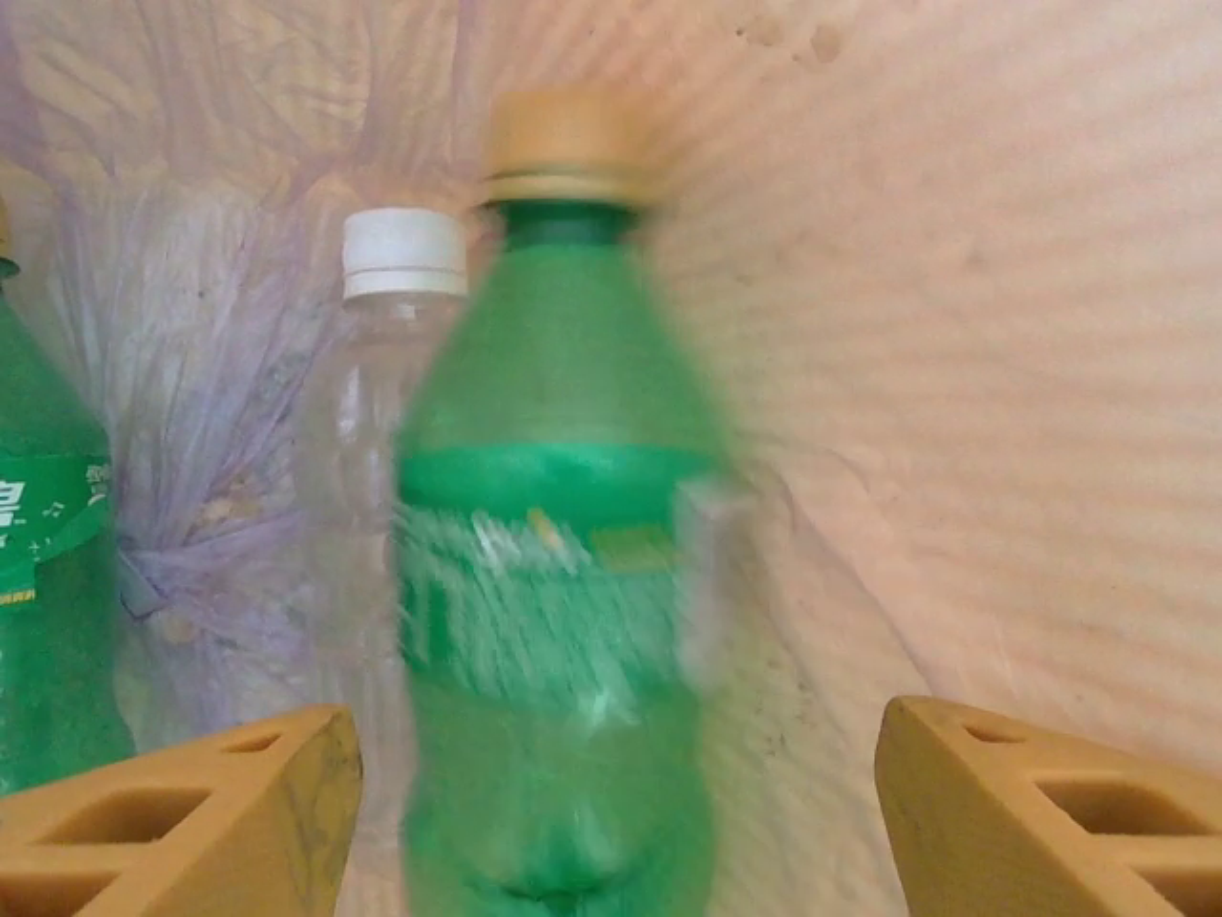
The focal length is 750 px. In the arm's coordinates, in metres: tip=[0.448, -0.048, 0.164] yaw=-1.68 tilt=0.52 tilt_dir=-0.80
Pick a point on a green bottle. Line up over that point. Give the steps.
Green bottle: pixel (554, 629)
Going straight down, the gripper lands at: (589, 706)
Gap right in the image ≈ -0.005 m
Gap up in the image ≈ 0.010 m
Image right, in the arm's axes = (cos(yaw), sin(yaw)) = (cos(-1.68), sin(-1.68)) = (-0.109, -0.994)
Image up, in the arm's axes = (-sin(yaw), cos(yaw)) = (0.994, -0.109)
Move = gap right * image right + gap up * image up = -0.005 * (-0.109, -0.994) + 0.010 * (0.994, -0.109) = (0.010, 0.004) m
New position = tip + move = (0.448, -0.048) + (0.010, 0.004) = (0.458, -0.044) m
Length of the move = sqrt(0.010^2 + 0.004^2) = 0.011 m
Lined up before the move (within 0.02 m)? 0.011 < 0.02, so yes
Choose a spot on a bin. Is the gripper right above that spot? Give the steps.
Bin: pixel (993, 383)
Going straight down, the gripper lands at: (589, 706)
Gap right in the image ≈ 0.043 m
Gap up in the image ≈ 0.043 m
Image right, in the arm's axes = (cos(yaw), sin(yaw)) = (cos(-1.68), sin(-1.68)) = (-0.109, -0.994)
Image up, in the arm's axes = (-sin(yaw), cos(yaw)) = (0.994, -0.109)
Move = gap right * image right + gap up * image up = 0.043 * (-0.109, -0.994) + 0.043 * (0.994, -0.109) = (0.038, -0.047) m
New position = tip + move = (0.448, -0.048) + (0.038, -0.047) = (0.486, -0.095) m
Length of the move = sqrt(0.038^2 + (-0.047)^2) = 0.060 m
Lined up (within 0.02 m)? 0.060 >= 0.02, so no
